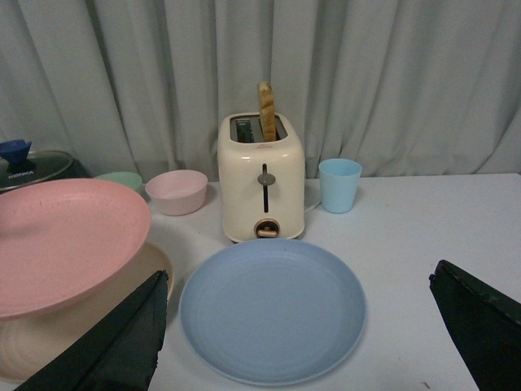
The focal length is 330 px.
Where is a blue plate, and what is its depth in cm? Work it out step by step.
Pixel: (273, 309)
Edges: (179, 312), (365, 312)
Size in pixels = 365 - 179 = 186 px
True size: about 22.1 cm
Distance = focal length * true size / size in pixels = 330 * 22.1 / 186 = 39.2 cm
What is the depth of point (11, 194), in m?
0.424
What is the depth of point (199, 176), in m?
0.667
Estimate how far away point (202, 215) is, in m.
0.612
